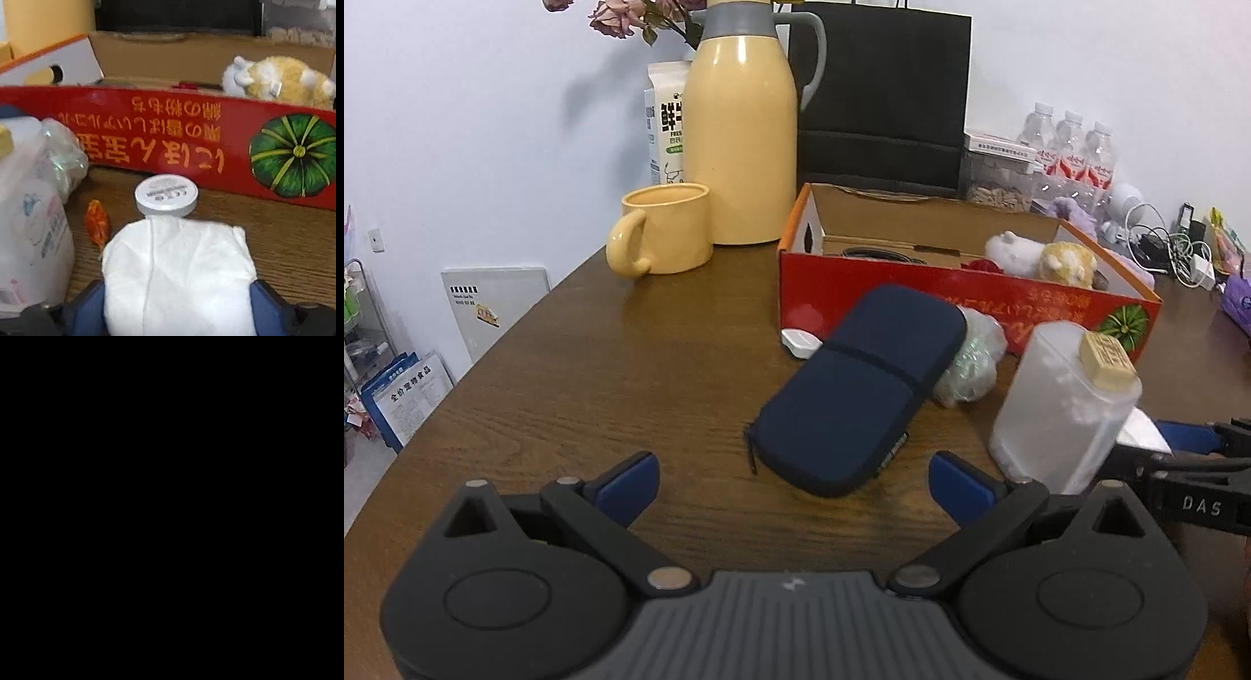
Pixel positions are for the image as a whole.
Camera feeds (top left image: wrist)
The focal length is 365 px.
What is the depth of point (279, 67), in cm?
26.0
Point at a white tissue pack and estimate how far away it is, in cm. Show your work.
Location: (179, 280)
Edge pixels: (105, 310), (250, 302)
Size in the image = √((250 - 105)² + (310 - 302)²) = 145 px
Real size ≈ 4.8 cm
Distance = focal length × real size / size in the image = 365 × 4.8 / 145 = 12.1 cm
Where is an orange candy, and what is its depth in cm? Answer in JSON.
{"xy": [99, 219], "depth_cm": 20.8}
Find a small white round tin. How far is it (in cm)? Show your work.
Location: (167, 195)
Edge pixels: (134, 196), (198, 196)
Size in the image = 198 - 134 = 64 px
Real size ≈ 4.1 cm
Distance = focal length × real size / size in the image = 365 × 4.1 / 64 = 23.4 cm
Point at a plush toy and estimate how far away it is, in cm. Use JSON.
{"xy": [282, 82], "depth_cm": 25.7}
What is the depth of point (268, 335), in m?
0.104
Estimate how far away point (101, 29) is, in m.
0.565
